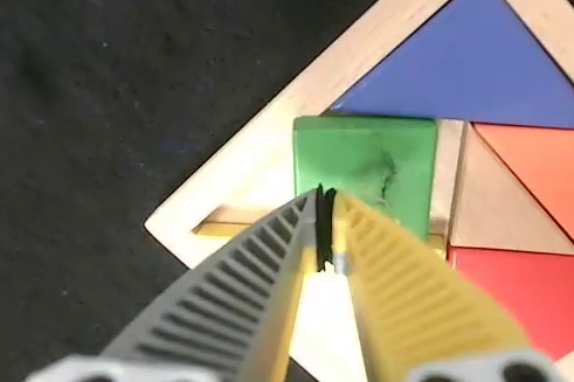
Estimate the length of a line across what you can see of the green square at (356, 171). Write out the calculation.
True size ~ 3.7 cm
Endpoints: (293, 164), (432, 180)
Size in the image = sqrt((432 - 293)**2 + (180 - 164)**2) = 140 px
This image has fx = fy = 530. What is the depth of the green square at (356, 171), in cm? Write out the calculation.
Distance from the camera = focal length * true size / size in the image = 530 * 3.7 / 140 = 14.0 cm
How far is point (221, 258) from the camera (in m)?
0.101
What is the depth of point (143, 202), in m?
0.151
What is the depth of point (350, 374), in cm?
16.6
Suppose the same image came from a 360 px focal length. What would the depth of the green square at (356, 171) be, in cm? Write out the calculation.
Distance from the camera = focal length * true size / size in the image = 360 * 3.7 / 140 = 9.5 cm
